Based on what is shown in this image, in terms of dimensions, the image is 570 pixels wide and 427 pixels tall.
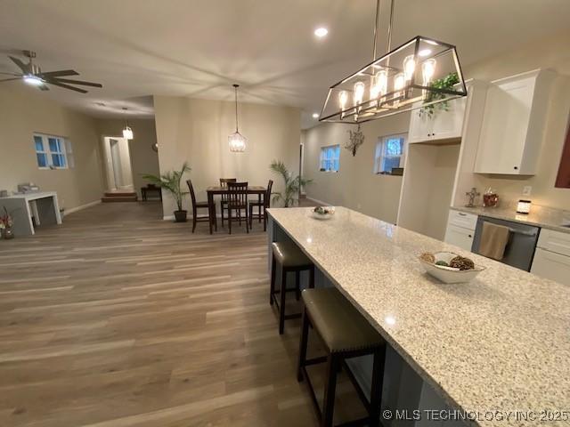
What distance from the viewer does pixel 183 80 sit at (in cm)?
411

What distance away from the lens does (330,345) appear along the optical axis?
3.41 feet

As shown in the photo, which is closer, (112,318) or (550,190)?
(112,318)

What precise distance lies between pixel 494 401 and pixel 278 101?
5.73 meters

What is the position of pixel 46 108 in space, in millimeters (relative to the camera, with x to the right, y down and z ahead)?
(-5333, -2343, 5430)

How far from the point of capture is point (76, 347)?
181 cm

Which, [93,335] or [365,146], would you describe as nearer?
[93,335]

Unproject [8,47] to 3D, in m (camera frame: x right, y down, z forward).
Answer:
(-3.36, -2.02, 2.95)

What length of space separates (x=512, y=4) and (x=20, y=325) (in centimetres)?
493

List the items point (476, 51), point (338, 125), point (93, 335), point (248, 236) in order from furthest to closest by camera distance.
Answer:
point (338, 125), point (248, 236), point (476, 51), point (93, 335)

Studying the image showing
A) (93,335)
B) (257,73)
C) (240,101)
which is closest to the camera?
(93,335)

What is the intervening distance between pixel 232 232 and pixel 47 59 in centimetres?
361

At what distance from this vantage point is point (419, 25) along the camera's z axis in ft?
7.88

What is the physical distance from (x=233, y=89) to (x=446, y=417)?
5045 millimetres

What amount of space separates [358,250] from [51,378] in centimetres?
212

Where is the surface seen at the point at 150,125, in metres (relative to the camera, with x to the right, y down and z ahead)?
(-4.59, -2.98, 8.24)

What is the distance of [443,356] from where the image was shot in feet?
2.22

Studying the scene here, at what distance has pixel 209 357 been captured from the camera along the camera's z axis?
1744mm

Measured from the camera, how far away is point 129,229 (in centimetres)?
480

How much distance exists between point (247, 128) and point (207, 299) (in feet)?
14.3

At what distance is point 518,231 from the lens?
7.64ft

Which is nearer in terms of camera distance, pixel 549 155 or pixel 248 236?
pixel 549 155

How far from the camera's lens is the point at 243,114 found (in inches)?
221
